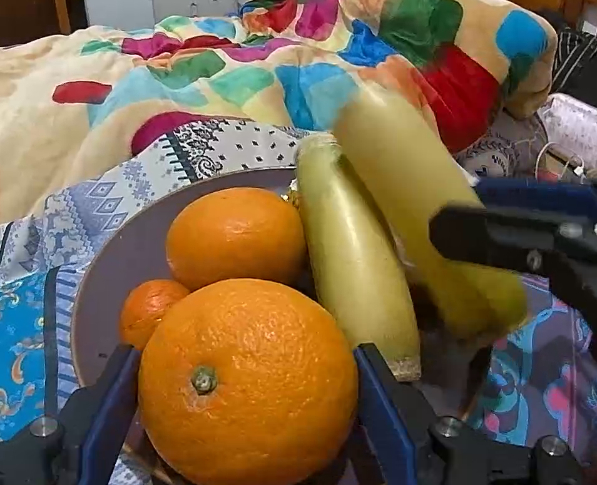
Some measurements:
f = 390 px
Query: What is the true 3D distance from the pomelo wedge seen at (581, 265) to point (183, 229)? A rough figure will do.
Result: The camera can't see the pomelo wedge from here.
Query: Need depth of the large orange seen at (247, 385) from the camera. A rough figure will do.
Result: It's roughly 3 in from the lens.
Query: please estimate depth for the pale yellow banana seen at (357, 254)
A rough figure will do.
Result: 6 in from the camera.
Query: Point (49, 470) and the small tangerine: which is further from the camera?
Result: Farther: the small tangerine
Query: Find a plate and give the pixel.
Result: (97, 286)
